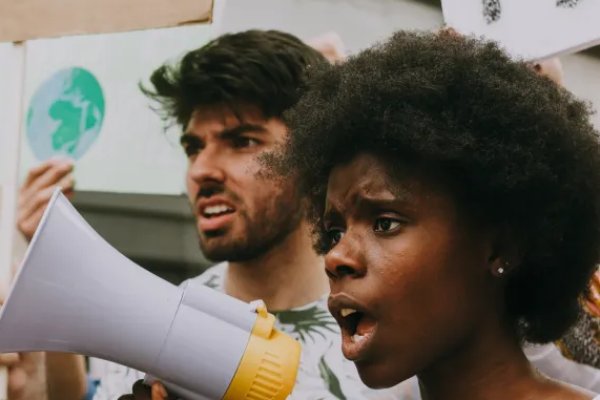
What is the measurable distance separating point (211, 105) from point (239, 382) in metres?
0.90

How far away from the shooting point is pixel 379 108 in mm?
1509

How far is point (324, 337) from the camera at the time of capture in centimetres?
201

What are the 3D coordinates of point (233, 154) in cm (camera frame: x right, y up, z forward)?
(-11, 7, 217)

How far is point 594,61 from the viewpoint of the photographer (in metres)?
5.80

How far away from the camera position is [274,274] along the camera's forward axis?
213 cm

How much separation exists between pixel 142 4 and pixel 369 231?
1.80 feet

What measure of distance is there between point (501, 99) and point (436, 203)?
0.15 m

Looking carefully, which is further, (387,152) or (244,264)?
(244,264)

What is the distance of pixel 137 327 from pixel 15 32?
0.69 meters

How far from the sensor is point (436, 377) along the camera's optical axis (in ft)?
4.93

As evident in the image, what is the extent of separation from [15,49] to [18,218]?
353mm

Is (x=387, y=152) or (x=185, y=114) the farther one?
(x=185, y=114)

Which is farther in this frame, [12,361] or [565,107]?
[12,361]

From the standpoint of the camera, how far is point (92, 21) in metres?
1.85

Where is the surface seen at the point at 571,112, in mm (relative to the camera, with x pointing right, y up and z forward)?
(324, 104, 1582)

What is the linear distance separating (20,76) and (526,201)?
79 centimetres

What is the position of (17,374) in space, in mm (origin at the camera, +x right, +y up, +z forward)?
(-428, -265, 2003)

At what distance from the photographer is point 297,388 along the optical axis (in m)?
1.95

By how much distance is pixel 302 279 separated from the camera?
2128 millimetres

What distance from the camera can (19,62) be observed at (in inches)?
75.7
